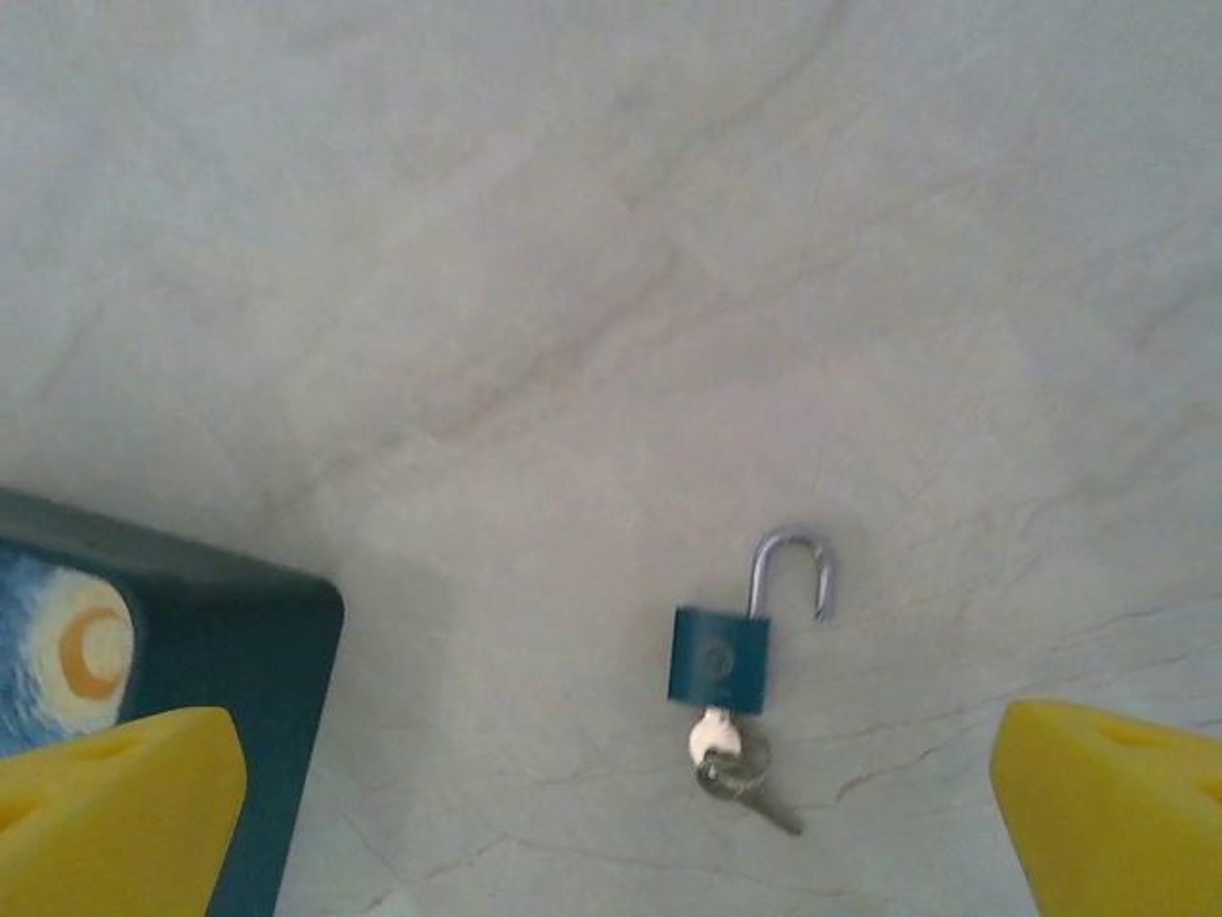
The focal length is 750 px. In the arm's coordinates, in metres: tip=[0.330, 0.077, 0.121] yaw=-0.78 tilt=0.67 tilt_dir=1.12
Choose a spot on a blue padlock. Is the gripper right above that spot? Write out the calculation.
Blue padlock: at (718, 650)
Spot straight below the gripper: (715, 663)
Gap right in the picture ≈ 0.001 m
Gap up in the picture ≈ 0.004 m
Picture right, in the arm's axes = (cos(yaw), sin(yaw)) = (cos(-0.78), sin(-0.78)) = (0.711, -0.703)
Picture up, in the arm's axes = (-sin(yaw), cos(yaw)) = (0.703, 0.711)
Move = gap right × picture right + gap up × picture up = 0.001 × (0.711, -0.703) + 0.004 × (0.703, 0.711) = (0.004, 0.002) m
New position = tip + move = (0.330, 0.077) + (0.004, 0.002) = (0.334, 0.079) m
Distance to move = √(0.004² + 0.002²) = 0.004 m
Lined up (within 0.02 m)? 0.004 < 0.02, so yes
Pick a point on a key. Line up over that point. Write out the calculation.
Key: at (722, 778)
Spot straight below the gripper: (715, 663)
Gap right in the picture ≈ 0.001 m
Gap up in the picture ≈ -0.029 m
Picture right, in the arm's axes = (cos(yaw), sin(yaw)) = (cos(-0.78), sin(-0.78)) = (0.711, -0.703)
Picture up, in the arm's axes = (-sin(yaw), cos(yaw)) = (0.703, 0.711)
Move = gap right × picture right + gap up × picture up = 0.001 × (0.711, -0.703) + (-0.029) × (0.703, 0.711) = (-0.020, -0.021) m
New position = tip + move = (0.330, 0.077) + (-0.020, -0.021) = (0.310, 0.056) m
Distance to move = √((-0.020)² + (-0.021)²) = 0.029 m
Lined up already (within 0.02 m)? 0.029 ≥ 0.02, so no
